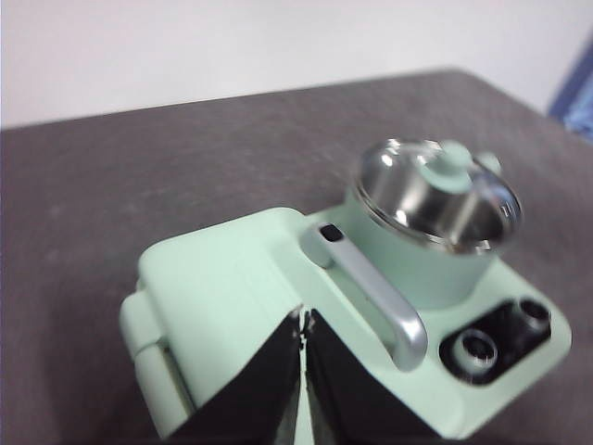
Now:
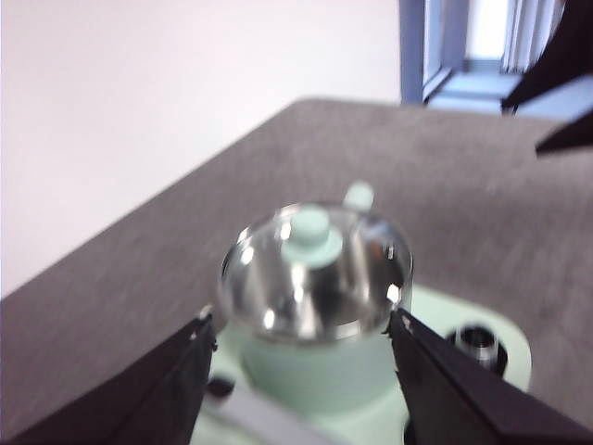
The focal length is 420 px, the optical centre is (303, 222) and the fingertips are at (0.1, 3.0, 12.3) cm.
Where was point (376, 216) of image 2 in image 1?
[503, 180]
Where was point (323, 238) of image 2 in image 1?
[458, 172]
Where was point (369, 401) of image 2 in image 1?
[428, 307]
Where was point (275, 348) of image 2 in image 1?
[382, 223]
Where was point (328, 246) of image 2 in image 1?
[457, 180]
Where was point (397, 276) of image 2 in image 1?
[495, 234]
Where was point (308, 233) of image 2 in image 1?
[449, 162]
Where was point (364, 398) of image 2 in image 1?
[426, 301]
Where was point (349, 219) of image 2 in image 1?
[478, 172]
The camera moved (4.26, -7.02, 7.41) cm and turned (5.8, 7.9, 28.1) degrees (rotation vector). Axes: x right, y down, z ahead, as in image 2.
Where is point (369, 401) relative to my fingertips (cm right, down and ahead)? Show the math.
Match in image 1: (428, 307)
Lens distortion: small
Corrected for the turn = (428, 307) rotated by (-5.8, -7.9, -28.1) degrees = (405, 292)
Disparity in y = 292 - 401 = -109 px
Pixels from centre = 292 - 222 = 70 px
Depth = (focal length · move down - pixels from centre · move ahead) / disparity = (420 · (-7.02) - 70 · 7.41) / (-109) = (-2948.4 - 518.7) / (-109) = -3467.1 / (-109) = 31.8 cm
Right of the camera = (x - centre x) · depth / focal length = (369 - 303) · 31.8 / 420 = 5.0 cm
Down from the camera = (y - centre y) · depth / focal length = (401 - 222) · 31.8 / 420 = 13.6 cm
Offset = (right, down, depth) - fingertips = (5.0, 13.6, 31.8) - (0.1, 3.0, 12.3) = (4.9, 10.6, 19.5) cm
Between the fingers? no
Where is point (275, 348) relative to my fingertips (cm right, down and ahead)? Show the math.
Match in image 1: (382, 223)
Lens distortion: small
Corrected for the turn = (382, 223) rotated by (-5.8, -7.9, -28.1) degrees = (327, 241)
Disparity in y = 241 - 348 = -107 px
Pixels from centre = 241 - 222 = 19 px
Depth = (focal length · move down - pixels from centre · move ahead) / disparity = (420 · (-7.02) - 19 · 7.41) / (-107) = (-2948.4 - 140.79) / (-107) = -3089.19 / (-107) = 28.9 cm
Right of the camera = (x - centre x) · depth / focal length = (275 - 303) · 28.9 / 420 = -1.9 cm
Down from the camera = (y - centre y) · depth / focal length = (348 - 222) · 28.9 / 420 = 8.7 cm
Offset = (right, down, depth) - fingertips = (-1.9, 8.7, 28.9) - (0.1, 3.0, 12.3) = (-2.0, 5.7, 16.6) cm
Between the fingers? no
